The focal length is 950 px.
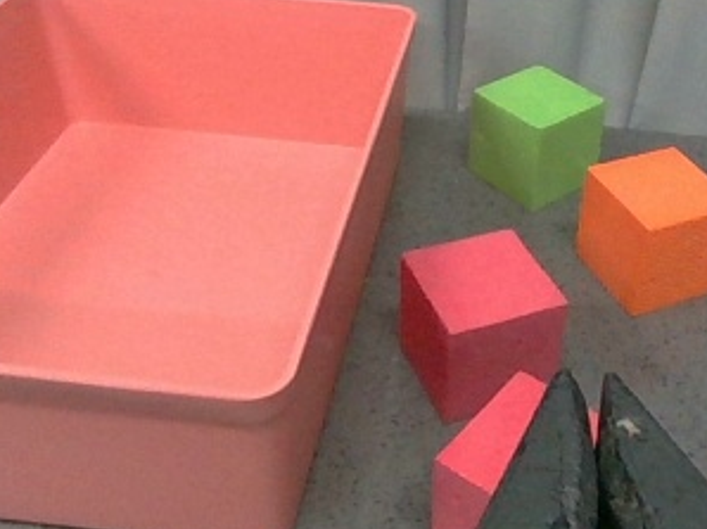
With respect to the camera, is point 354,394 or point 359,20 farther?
point 359,20

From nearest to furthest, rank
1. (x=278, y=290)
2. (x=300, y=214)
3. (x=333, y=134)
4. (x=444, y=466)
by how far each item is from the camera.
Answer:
(x=444, y=466) < (x=278, y=290) < (x=300, y=214) < (x=333, y=134)

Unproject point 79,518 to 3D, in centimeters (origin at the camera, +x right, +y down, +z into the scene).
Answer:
(-10.7, 10.1, 39.7)

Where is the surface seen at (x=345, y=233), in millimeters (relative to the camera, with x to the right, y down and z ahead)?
(-3, -13, 401)

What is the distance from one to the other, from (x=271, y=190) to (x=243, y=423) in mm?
286

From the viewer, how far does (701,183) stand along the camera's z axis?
0.491 meters

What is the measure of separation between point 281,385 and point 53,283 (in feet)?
0.838

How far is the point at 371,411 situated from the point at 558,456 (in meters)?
0.373

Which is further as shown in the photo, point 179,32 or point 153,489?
point 179,32

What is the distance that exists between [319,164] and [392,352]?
180 mm

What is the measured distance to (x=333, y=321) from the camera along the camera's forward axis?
40.2cm

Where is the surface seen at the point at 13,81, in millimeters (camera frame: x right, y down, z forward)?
(-200, -109, 590)

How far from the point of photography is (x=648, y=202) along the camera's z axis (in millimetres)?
479

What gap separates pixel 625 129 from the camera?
26.07 inches

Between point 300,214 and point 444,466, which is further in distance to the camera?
point 300,214

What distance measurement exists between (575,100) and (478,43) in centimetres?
10.6

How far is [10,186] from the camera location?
1.968ft

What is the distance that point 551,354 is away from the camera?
1.432 feet

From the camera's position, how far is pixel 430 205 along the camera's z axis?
1.934ft

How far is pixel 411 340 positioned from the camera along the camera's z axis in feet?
1.517

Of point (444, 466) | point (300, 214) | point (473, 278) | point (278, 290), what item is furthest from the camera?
point (300, 214)

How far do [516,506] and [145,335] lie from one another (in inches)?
17.23

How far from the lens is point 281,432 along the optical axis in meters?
0.341
